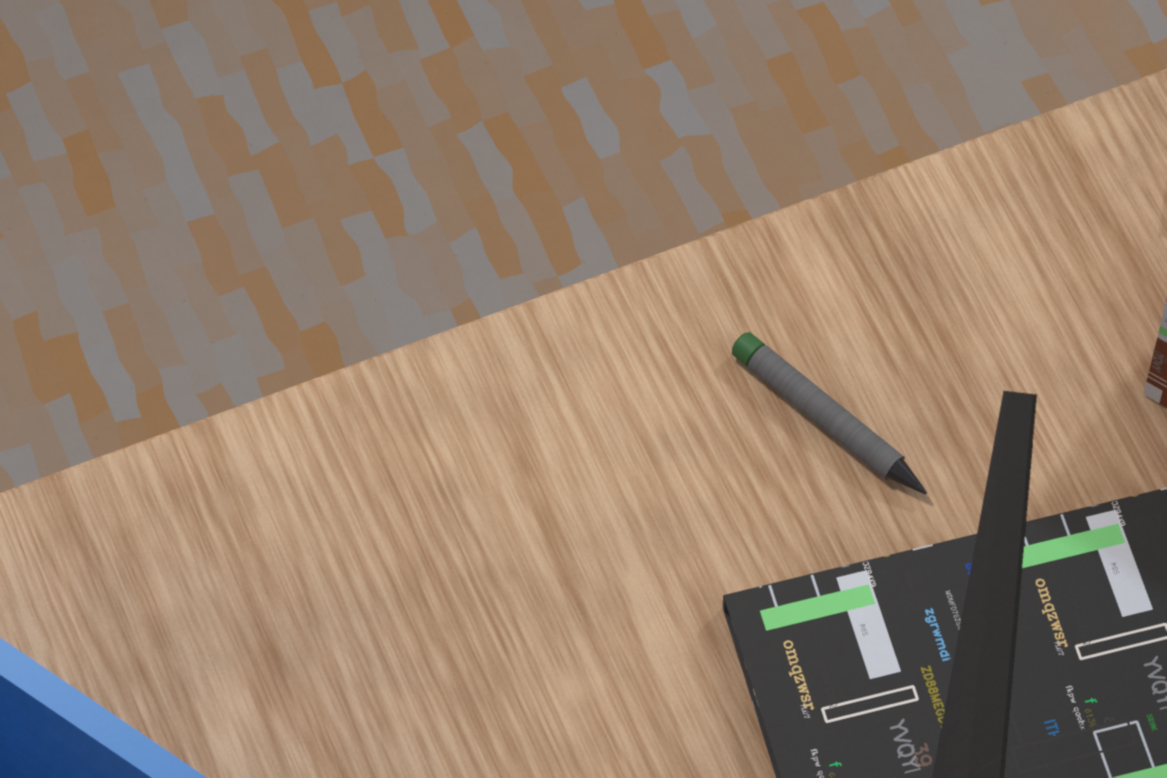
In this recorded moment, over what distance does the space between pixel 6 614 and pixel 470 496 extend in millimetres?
163

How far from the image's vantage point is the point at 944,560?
1.41m

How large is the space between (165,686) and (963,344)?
0.30 meters

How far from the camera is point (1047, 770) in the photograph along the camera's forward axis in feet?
4.49

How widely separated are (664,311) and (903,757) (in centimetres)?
19.3

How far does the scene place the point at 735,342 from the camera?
144.9 cm

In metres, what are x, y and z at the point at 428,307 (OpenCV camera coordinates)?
(-0.094, -0.049, 2.524)

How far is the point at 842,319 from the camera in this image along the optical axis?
1.46 meters

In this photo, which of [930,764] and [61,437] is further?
[61,437]

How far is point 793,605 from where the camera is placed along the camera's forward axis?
1397mm

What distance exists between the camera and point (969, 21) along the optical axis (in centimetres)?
262.5

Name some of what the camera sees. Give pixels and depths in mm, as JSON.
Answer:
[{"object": "pen", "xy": [824, 411], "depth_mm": 1435}]

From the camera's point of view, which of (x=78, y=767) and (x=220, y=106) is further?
(x=220, y=106)

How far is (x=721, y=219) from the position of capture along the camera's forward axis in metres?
2.56

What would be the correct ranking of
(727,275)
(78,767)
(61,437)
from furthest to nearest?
1. (61,437)
2. (727,275)
3. (78,767)

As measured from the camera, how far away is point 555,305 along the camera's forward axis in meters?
1.47

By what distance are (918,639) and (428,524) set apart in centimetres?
17.2

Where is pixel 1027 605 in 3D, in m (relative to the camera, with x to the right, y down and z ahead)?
(0.149, 0.073, 1.397)
